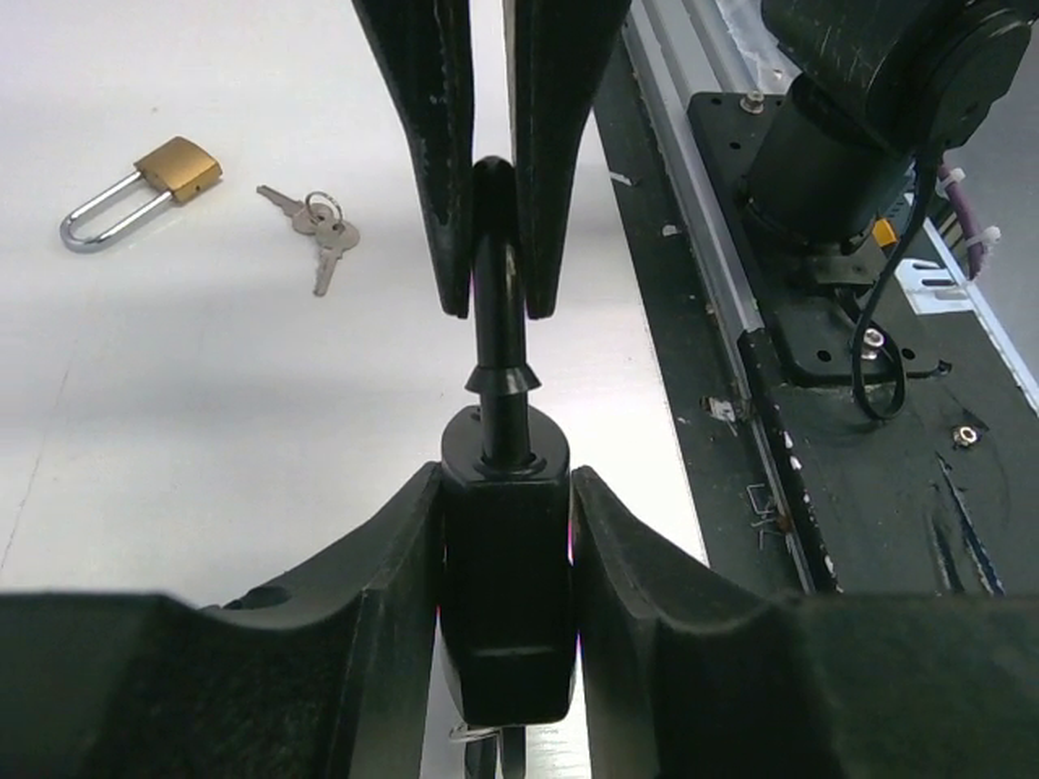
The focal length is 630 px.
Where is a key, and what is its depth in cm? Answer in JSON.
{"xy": [336, 236], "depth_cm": 29.2}
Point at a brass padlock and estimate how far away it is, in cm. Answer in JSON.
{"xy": [179, 169], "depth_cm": 29.2}
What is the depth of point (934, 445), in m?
0.258
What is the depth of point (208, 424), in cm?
23.8
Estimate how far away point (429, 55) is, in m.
0.078
